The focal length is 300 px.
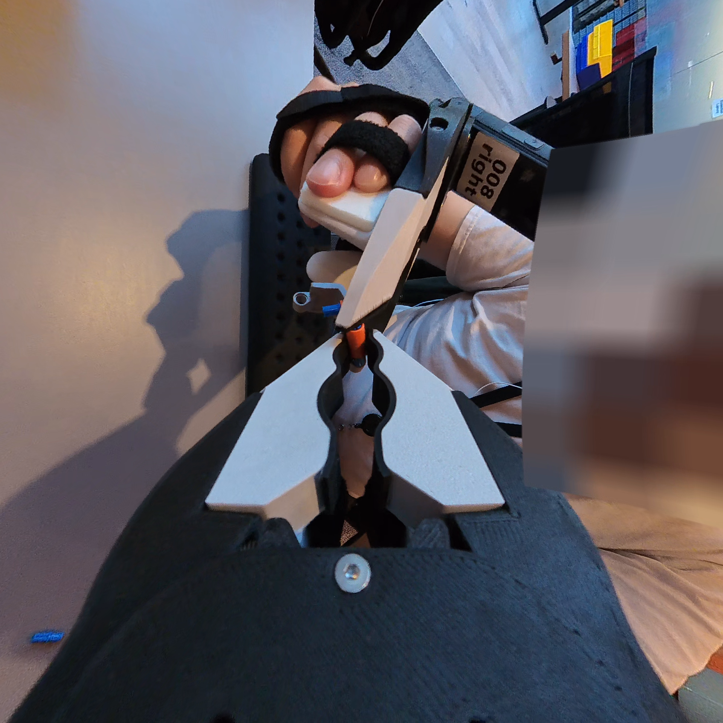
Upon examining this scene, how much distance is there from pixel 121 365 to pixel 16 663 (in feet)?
0.668

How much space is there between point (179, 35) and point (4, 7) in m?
0.118

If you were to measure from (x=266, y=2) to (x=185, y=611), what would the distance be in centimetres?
52.8

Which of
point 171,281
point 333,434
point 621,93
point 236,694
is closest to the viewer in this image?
point 236,694

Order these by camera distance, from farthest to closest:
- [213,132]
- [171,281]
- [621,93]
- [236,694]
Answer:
[621,93] → [213,132] → [171,281] → [236,694]

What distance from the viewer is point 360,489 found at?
0.480 metres

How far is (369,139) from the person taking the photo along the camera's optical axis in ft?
0.455

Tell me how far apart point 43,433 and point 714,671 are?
582.2cm

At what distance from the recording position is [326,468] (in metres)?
0.072

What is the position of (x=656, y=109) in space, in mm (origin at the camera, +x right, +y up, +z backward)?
(3797, 3244, -3904)

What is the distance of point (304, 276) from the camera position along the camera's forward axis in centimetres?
34.4

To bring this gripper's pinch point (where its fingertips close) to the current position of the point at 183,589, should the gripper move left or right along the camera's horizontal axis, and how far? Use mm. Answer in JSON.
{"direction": "left", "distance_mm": 28}

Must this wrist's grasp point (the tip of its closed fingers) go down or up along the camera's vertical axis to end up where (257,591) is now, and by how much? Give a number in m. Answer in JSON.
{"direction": "down", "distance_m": 0.051}

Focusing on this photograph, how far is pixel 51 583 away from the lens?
21.2 centimetres

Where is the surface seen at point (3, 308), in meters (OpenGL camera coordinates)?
(-0.234, 0.035, -0.199)

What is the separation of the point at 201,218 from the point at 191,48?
15.5 centimetres

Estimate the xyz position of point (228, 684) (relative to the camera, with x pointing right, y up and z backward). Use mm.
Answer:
(-17, -42, -40)

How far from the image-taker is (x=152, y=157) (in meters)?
0.258

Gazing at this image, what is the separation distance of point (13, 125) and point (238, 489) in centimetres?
30.7

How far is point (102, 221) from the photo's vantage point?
9.22 inches

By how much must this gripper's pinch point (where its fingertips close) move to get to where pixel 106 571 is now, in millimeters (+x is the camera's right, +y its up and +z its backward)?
(-45, -52, 98)

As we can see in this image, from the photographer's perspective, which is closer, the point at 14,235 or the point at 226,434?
the point at 226,434

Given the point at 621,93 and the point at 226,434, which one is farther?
the point at 621,93

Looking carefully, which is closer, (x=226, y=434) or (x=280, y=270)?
(x=226, y=434)

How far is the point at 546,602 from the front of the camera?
0.047 m

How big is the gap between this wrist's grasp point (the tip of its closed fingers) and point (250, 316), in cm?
20.0

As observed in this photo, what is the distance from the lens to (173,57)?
0.270 meters
